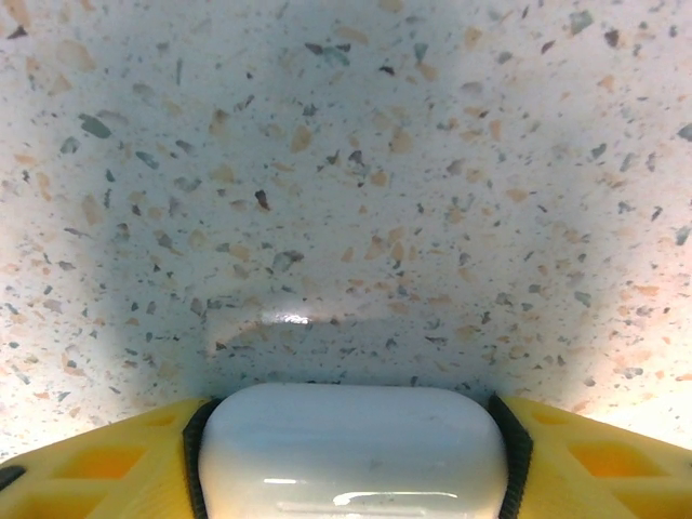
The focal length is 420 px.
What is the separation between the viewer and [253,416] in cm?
7.6

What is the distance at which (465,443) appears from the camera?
0.07 meters

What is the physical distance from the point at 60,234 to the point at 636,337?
0.369ft

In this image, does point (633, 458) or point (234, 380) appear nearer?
point (633, 458)

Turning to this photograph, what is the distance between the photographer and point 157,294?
8.2 centimetres

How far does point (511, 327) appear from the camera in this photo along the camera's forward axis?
8.3cm

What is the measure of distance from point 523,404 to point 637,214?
0.04 meters

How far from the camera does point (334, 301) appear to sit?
3.21 inches

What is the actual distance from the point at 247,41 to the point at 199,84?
0.01 meters

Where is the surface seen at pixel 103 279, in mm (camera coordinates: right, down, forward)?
(-47, 3, 81)

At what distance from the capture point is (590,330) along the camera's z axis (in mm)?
83

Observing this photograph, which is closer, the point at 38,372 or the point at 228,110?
the point at 228,110

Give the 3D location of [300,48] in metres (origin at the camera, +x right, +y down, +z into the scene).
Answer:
(-0.007, -0.033, 0.064)

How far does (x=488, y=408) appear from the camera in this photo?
91 millimetres

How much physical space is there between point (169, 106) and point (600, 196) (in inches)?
2.90

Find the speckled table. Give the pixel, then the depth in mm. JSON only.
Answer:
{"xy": [346, 162], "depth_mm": 71}

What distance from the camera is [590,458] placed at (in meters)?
0.07
